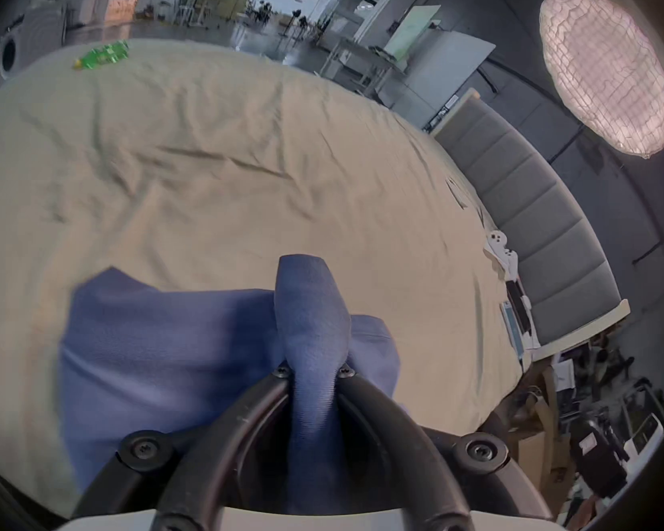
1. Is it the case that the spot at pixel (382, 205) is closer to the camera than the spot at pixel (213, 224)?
No.
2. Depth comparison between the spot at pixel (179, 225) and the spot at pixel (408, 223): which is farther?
spot at pixel (408, 223)
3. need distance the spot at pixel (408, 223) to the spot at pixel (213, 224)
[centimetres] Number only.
30.2
